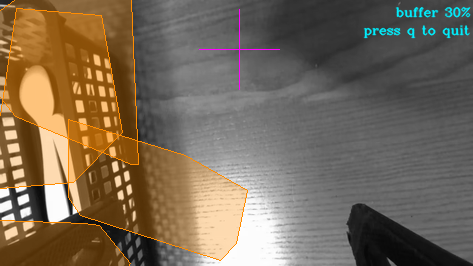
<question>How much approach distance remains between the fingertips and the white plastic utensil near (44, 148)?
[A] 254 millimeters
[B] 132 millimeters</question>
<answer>[B]</answer>
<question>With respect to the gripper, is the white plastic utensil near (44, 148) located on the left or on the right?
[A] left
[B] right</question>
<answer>[A]</answer>
